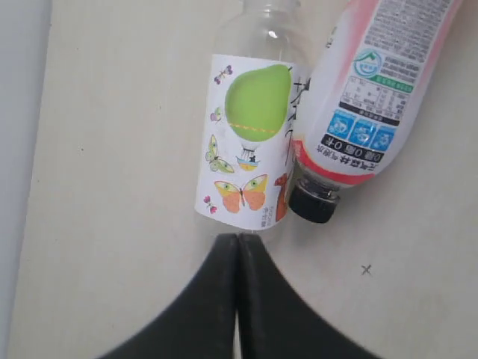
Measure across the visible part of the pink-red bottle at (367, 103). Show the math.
Physical size: about 6.1 cm
Opposite edges: (310, 81), (413, 122)
Apparent size = sqrt((413 - 310)^2 + (122 - 81)^2) = 111 px
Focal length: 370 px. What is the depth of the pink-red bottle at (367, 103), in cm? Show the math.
Distance = focal length * physical size / apparent size = 370 * 6.1 / 111 = 20.3 cm
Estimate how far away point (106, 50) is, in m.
0.357
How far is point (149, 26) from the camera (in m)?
0.328
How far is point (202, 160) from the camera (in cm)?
25.4
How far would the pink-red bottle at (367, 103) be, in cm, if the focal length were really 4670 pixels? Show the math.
Distance = focal length * physical size / apparent size = 4670 * 6.1 / 111 = 256.6 cm
